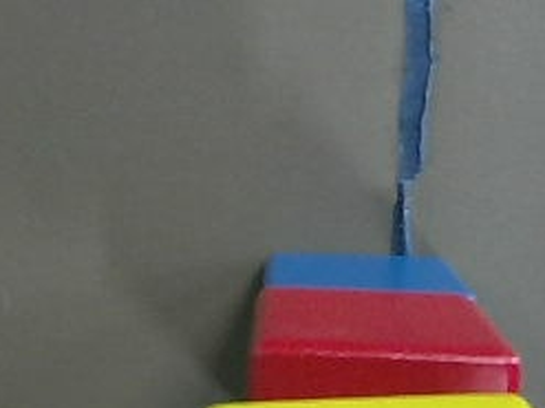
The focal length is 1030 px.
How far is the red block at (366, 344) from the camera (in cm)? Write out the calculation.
Physical size ≈ 4.9 cm
Opposite edges: (252, 344), (506, 344)
Size in the image = 506 - 252 = 254 px
Distance = focal length · physical size / size in the image = 1030 · 4.9 / 254 = 19.9 cm
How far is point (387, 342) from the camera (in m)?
0.20
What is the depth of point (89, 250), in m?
0.28
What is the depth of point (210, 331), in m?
0.28
